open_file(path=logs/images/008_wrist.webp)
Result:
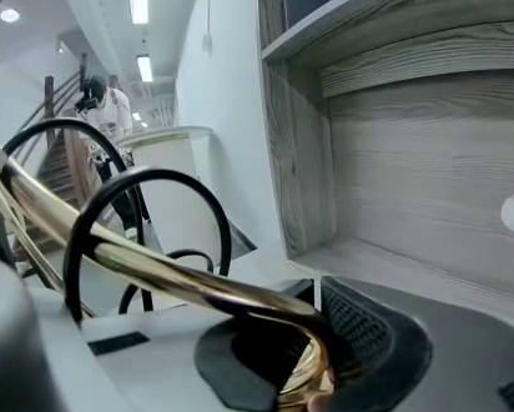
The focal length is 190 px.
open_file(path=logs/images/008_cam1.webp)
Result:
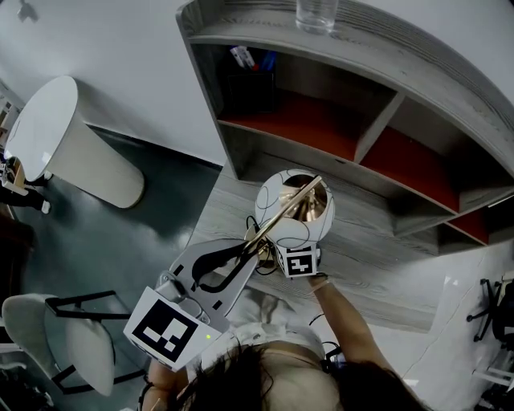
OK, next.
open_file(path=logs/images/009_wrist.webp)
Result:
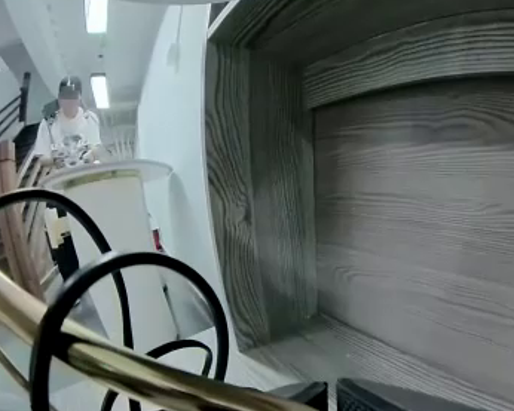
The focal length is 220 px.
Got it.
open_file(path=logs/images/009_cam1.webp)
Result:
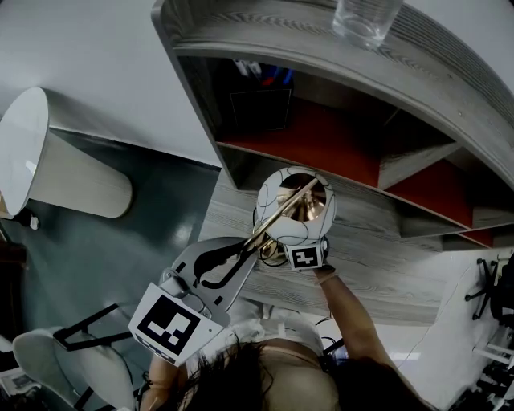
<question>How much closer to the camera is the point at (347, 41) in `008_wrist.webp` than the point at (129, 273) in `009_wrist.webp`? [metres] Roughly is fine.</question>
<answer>0.62</answer>
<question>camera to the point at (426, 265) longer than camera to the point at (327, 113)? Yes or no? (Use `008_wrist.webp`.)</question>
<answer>no</answer>
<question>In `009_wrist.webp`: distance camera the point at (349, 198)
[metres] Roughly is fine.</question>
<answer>0.23</answer>
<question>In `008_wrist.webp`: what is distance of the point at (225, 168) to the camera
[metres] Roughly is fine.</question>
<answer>1.16</answer>
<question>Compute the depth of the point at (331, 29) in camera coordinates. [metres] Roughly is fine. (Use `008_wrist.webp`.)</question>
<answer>0.13</answer>
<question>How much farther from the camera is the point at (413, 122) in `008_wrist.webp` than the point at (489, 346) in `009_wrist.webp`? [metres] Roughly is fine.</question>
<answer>0.08</answer>
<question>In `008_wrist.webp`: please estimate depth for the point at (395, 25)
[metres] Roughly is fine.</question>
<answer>0.10</answer>
